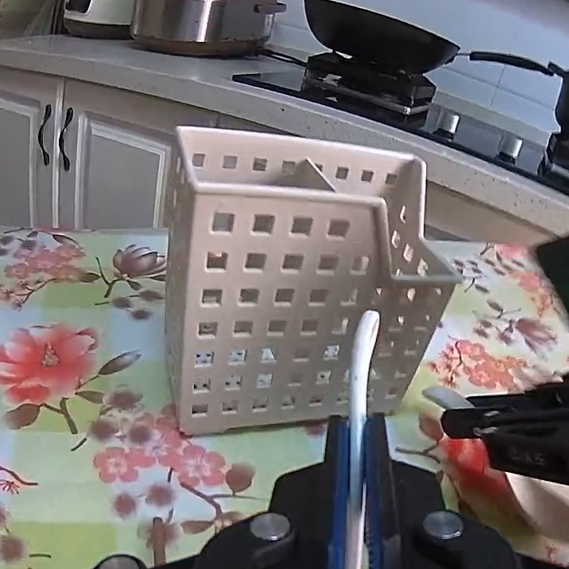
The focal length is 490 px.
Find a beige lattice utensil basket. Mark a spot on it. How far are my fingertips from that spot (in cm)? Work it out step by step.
Where the fingertips would meet: at (356, 438), depth ~ 13.1 cm
Beige lattice utensil basket: at (290, 234), depth ~ 20.4 cm
Forward = object depth - fingertip depth = 20.4 - 13.1 = 7.3 cm
Right of the fingertips ~ -2.8 cm
Down from the fingertips ~ -6.7 cm
Total distance = sqrt(forward**2 + right**2 + down**2) = sqrt(7.3**2 + (-2.8)**2 + (-6.7)**2) = 10.3 cm
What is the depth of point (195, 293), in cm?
20.3
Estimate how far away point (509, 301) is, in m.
0.513
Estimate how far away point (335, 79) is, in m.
0.842
